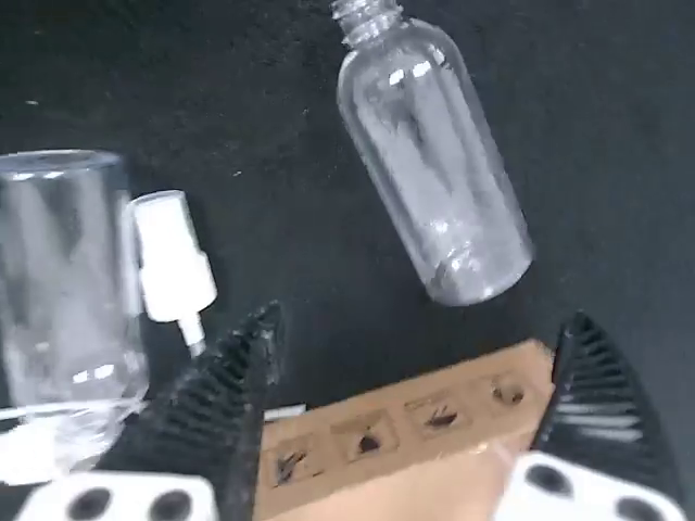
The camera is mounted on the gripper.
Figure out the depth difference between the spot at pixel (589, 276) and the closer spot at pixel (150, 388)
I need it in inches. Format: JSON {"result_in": 1.5}
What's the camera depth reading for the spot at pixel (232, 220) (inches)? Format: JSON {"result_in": 7.8}
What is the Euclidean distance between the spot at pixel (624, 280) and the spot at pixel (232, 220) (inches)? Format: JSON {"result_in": 7.9}
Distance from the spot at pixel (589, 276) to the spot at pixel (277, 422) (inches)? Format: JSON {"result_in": 6.7}
